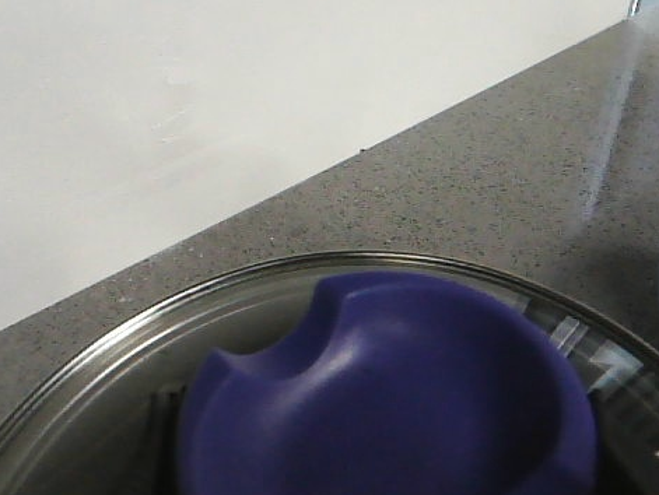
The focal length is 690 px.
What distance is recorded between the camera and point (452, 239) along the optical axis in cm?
43.1

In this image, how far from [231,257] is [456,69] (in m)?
0.248

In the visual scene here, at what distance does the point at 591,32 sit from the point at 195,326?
596 mm

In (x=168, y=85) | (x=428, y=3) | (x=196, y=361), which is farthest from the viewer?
(x=428, y=3)

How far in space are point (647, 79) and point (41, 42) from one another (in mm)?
489

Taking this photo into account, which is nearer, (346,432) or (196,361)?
(346,432)

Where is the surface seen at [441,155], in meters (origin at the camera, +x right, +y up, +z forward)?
(0.082, 0.067, 0.499)

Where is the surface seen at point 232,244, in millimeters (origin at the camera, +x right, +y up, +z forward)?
(-59, 2, 428)

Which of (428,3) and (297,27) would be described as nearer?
(297,27)

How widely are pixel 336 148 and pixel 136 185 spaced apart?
154 millimetres

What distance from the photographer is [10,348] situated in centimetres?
36.8

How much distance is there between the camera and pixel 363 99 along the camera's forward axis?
19.04 inches

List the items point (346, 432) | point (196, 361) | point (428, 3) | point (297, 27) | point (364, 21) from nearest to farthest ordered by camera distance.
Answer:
point (346, 432) < point (196, 361) < point (297, 27) < point (364, 21) < point (428, 3)

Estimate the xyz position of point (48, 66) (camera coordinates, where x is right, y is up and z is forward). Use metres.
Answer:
(-0.126, 0.082, 0.323)

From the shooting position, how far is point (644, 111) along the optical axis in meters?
0.547

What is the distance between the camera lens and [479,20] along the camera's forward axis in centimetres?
52.4

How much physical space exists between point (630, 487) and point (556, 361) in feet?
0.068

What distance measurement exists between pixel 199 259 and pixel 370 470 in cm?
32.5

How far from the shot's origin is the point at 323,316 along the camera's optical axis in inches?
4.71

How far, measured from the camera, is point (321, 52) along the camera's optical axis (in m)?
0.431

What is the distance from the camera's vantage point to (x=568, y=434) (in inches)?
3.80

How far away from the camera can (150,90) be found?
36.5 cm

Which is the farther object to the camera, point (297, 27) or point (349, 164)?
point (349, 164)
